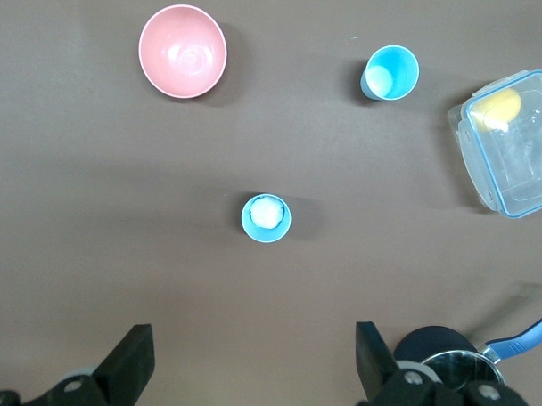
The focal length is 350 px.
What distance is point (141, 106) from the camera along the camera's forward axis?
58.2 cm

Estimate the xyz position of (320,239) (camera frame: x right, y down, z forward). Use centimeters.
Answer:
(8.8, 6.4, 61.4)

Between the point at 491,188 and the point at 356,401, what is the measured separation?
1.559 feet

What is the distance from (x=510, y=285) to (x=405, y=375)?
25.76 inches

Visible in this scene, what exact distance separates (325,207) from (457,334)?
34.1cm

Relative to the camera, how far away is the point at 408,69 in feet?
1.676

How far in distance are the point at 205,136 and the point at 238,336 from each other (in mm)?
377

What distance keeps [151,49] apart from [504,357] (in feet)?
2.500

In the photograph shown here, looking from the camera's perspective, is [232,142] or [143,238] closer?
[232,142]

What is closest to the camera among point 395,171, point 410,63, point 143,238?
point 410,63

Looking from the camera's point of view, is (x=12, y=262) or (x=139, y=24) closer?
(x=139, y=24)

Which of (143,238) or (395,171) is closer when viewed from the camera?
(395,171)

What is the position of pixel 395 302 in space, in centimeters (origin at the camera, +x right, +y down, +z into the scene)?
(23.0, 18.4, 63.1)

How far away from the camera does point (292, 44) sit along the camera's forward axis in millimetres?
554

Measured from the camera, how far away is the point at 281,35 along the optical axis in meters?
0.552

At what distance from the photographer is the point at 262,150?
588 millimetres

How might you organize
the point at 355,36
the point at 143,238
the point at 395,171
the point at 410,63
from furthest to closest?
the point at 143,238 > the point at 395,171 > the point at 355,36 > the point at 410,63

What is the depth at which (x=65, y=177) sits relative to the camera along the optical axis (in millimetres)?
610

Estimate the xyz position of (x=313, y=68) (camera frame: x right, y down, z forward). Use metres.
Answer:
(0.069, -0.221, 0.560)

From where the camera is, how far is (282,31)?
551 millimetres

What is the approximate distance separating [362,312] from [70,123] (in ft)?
2.024

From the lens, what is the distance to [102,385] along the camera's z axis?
113mm

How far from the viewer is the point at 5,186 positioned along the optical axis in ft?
2.021
